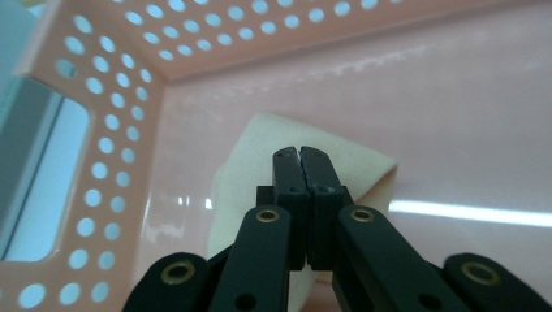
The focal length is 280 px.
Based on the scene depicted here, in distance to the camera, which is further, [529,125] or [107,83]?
[107,83]

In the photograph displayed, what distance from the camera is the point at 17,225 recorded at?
21.1cm

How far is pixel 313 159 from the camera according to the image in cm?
9.9

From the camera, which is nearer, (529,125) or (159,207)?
(529,125)

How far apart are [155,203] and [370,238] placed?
150mm

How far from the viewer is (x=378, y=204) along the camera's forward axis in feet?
0.411

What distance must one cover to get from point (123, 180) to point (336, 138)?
0.125 metres

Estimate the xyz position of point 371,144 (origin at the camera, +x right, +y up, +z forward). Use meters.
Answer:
(0.051, 0.006, 0.149)

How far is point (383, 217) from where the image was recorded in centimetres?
7.1

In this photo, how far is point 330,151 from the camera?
14.5 centimetres

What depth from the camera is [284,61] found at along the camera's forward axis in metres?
0.186

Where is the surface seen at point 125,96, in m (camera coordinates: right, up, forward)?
(-0.093, 0.037, 0.175)

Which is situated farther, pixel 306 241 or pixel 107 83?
pixel 107 83

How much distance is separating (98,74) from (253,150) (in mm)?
98

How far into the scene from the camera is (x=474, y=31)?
15.3cm

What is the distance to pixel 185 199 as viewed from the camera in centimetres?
17.3

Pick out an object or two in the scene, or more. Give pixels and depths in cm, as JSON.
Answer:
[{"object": "soft beige folded cloth", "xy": [261, 161], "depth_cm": 14.9}]

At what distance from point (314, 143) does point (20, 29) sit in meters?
0.257
